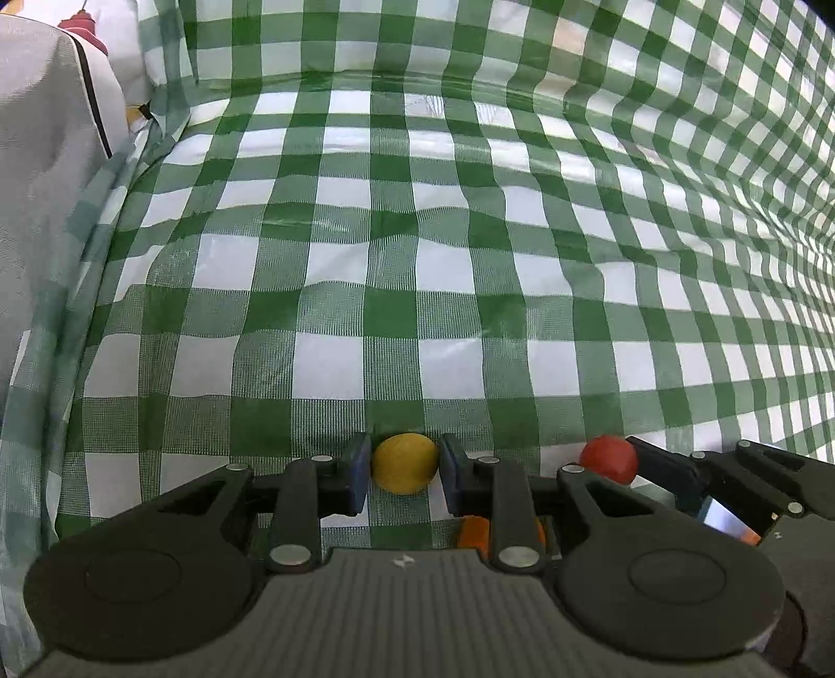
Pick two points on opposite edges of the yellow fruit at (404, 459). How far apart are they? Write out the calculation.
Actual size ~ 2.4 cm
Edge pixels: (404, 433), (404, 494)
Apparent size = 494 - 433 = 61 px
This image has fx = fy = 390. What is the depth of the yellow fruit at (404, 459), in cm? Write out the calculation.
Distance from the camera = focal length * actual size / apparent size = 390 * 2.4 / 61 = 15.3 cm
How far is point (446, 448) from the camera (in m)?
0.136
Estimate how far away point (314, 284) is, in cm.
19.4
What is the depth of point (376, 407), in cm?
17.7
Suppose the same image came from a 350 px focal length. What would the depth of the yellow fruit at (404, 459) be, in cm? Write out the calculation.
Distance from the camera = focal length * actual size / apparent size = 350 * 2.4 / 61 = 13.8 cm
